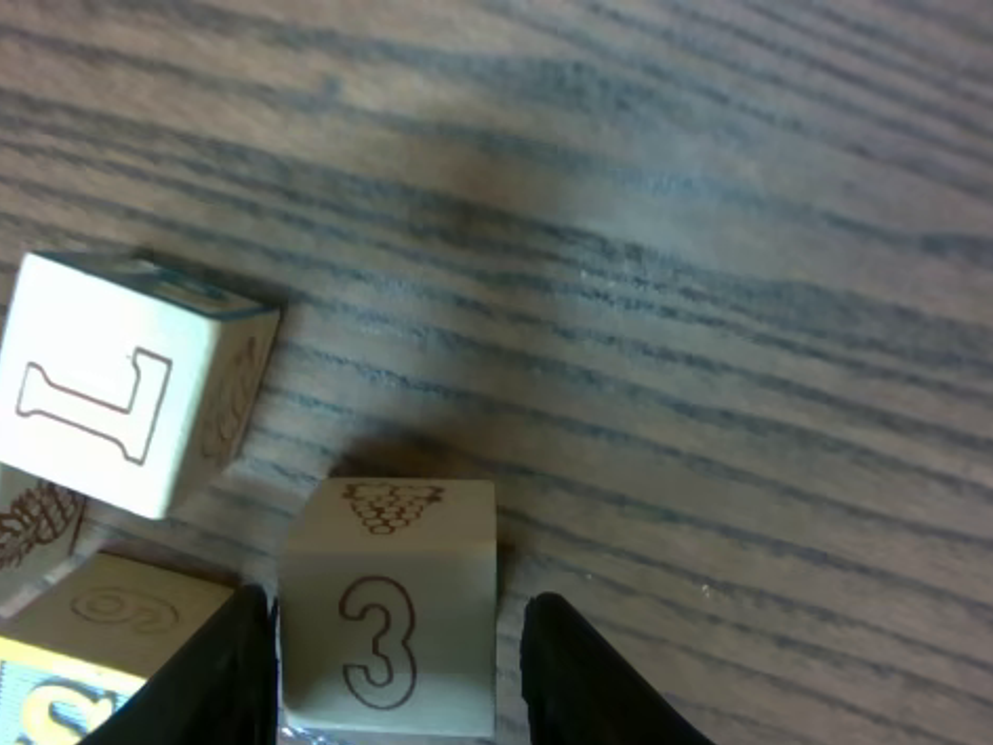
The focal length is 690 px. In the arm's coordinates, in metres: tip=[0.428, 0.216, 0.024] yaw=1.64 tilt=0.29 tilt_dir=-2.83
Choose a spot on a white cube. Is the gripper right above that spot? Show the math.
White cube: at (388, 567)
Spot straight below the gripper: (415, 626)
Error right in the image: about -0.003 m
Error up in the image: about 0.010 m
Image right, in the arm's axes = (cos(yaw), sin(yaw)) = (cos(1.64), sin(1.64)) = (-0.069, 0.998)
Image up, in the arm's axes = (-sin(yaw), cos(yaw)) = (-0.998, -0.069)
Move = error right * image right + error up * image up = -0.003 * (-0.069, 0.998) + 0.010 * (-0.998, -0.069) = (-0.010, -0.004) m
Target = tip + move = (0.428, 0.216) + (-0.010, -0.004) = (0.418, 0.212) m
Distance to move = sqrt((-0.010)^2 + (-0.004)^2) = 0.011 m
Lined up (within 0.02 m)? 0.011 < 0.02, so yes
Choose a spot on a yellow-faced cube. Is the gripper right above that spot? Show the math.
Yellow-faced cube: at (74, 653)
Spot straight below the gripper: (415, 626)
Error right in the image: about -0.051 m
Error up in the image: about -0.008 m
Image right, in the arm's axes = (cos(yaw), sin(yaw)) = (cos(1.64), sin(1.64)) = (-0.069, 0.998)
Image up, in the arm's axes = (-sin(yaw), cos(yaw)) = (-0.998, -0.069)
Move = error right * image right + error up * image up = -0.051 * (-0.069, 0.998) + (-0.008) * (-0.998, -0.069) = (0.012, -0.050) m
Target = tip + move = (0.428, 0.216) + (0.012, -0.050) = (0.440, 0.166) m
Distance to move = sqrt(0.012^2 + (-0.050)^2) = 0.051 m
Lined up (within 0.02 m)? 0.051 >= 0.02, so no
